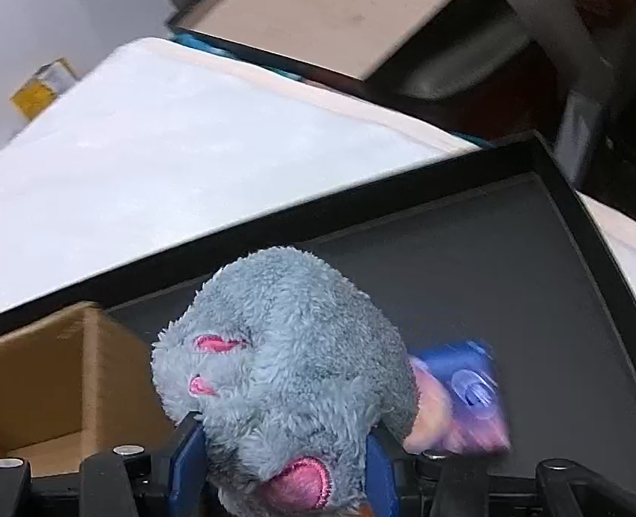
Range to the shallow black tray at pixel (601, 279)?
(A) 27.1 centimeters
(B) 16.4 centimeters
A
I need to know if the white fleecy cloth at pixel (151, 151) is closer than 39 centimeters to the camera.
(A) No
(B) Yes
A
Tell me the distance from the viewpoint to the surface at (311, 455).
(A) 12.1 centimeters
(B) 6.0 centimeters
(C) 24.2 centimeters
A
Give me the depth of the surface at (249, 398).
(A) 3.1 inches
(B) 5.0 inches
B
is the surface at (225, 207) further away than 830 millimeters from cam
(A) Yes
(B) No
B
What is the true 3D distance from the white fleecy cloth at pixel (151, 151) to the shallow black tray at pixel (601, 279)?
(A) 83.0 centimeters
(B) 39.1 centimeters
B
